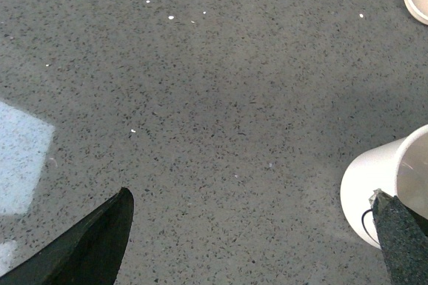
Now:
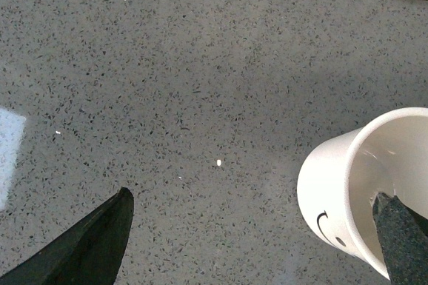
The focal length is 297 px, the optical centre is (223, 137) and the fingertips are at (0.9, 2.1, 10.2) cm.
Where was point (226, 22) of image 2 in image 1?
[279, 44]
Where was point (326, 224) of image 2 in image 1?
[371, 222]
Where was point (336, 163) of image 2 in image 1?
[382, 165]
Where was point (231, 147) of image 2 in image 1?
[281, 152]
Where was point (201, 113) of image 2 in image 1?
[255, 121]
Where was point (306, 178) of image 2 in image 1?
[350, 182]
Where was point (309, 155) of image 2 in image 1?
[351, 163]
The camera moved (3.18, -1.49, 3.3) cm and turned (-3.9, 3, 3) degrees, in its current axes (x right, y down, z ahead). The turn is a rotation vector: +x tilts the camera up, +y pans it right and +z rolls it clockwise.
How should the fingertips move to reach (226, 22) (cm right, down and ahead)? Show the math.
Match in image 1: (279, 44)
Lens distortion: small
Corrected for the turn = (279, 44) rotated by (3.9, -3, -3) degrees = (259, 20)
Shift in x = 259 - 226 = 33 px
Pixels from centre = 259 - 223 = 36 px
Depth = (focal length · move right - pixels from centre · move ahead) / shift = (297 · 3.18 - 36 · 3.3) / 33 = (944.46 - 118.8) / 33 = 825.66 / 33 = 25.0 cm
Right of the camera = (x - centre x) · depth / focal length = (226 - 223) · 25.0 / 297 = 0.3 cm
Down from the camera = (y - centre y) · depth / focal length = (22 - 137) · 25.0 / 297 = -9.7 cm
From the fingertips = (right, down, depth) - fingertips = (0.3, -9.7, 25.0) - (0.9, 2.1, 10.2) = (-0.6, -11.8, 14.8) cm
Between the fingers? no
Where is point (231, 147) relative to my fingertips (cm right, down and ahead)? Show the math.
Match in image 1: (281, 152)
Lens distortion: small
Corrected for the turn = (281, 152) rotated by (3.9, -3, -3) degrees = (265, 129)
Shift in x = 265 - 231 = 34 px
Pixels from centre = 265 - 223 = 42 px
Depth = (focal length · move right - pixels from centre · move ahead) / shift = (297 · 3.18 - 42 · 3.3) / 34 = (944.46 - 138.6) / 34 = 805.86 / 34 = 23.7 cm
Right of the camera = (x - centre x) · depth / focal length = (231 - 223) · 23.7 / 297 = 0.6 cm
Down from the camera = (y - centre y) · depth / focal length = (147 - 137) · 23.7 / 297 = 0.8 cm
From the fingertips = (right, down, depth) - fingertips = (0.6, 0.8, 23.7) - (0.9, 2.1, 10.2) = (-0.3, -1.3, 13.5) cm
Between the fingers? no
